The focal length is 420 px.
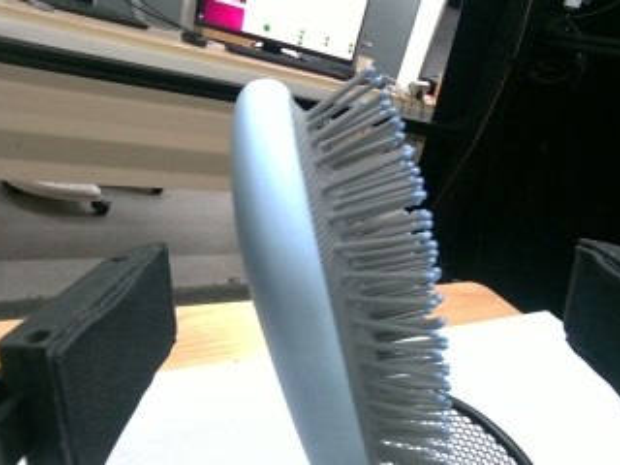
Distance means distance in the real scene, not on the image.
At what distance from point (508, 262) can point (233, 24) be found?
127.4cm

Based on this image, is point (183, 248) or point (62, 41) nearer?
point (62, 41)

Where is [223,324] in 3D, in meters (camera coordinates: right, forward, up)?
(-0.075, 0.374, -0.081)

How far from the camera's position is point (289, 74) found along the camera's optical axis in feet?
4.351

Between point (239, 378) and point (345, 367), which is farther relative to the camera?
point (239, 378)

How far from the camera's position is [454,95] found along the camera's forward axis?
1.265 metres

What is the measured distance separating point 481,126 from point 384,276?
52.24 inches

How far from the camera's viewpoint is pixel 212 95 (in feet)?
3.041

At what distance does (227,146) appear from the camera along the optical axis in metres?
1.340

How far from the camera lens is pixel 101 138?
1181mm

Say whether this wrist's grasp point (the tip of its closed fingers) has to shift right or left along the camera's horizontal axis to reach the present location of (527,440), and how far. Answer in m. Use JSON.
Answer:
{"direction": "right", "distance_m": 0.149}

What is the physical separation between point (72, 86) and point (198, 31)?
1.774ft

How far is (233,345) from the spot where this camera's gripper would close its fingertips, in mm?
266

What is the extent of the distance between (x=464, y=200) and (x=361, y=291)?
1386mm

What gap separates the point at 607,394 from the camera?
378 mm

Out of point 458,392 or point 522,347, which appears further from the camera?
point 522,347

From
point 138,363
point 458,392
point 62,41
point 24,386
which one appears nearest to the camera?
point 24,386

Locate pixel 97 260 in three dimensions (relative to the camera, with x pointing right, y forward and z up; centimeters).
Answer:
(-72.1, 145.7, -9.6)

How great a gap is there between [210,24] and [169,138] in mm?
493

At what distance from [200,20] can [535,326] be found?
1433 millimetres

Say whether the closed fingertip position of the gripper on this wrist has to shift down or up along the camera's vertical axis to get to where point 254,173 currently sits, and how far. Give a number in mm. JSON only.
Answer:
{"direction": "up", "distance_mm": 18}

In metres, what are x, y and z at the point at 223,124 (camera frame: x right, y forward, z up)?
(-0.262, 1.296, 0.329)

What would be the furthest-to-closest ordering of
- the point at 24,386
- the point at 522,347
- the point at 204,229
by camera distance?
1. the point at 204,229
2. the point at 522,347
3. the point at 24,386

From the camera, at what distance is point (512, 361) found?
39.2 centimetres

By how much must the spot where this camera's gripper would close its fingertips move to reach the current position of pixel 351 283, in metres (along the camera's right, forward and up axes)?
(-0.006, -0.035, -0.002)

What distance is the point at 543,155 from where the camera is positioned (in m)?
1.330

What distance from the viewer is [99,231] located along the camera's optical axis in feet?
5.336
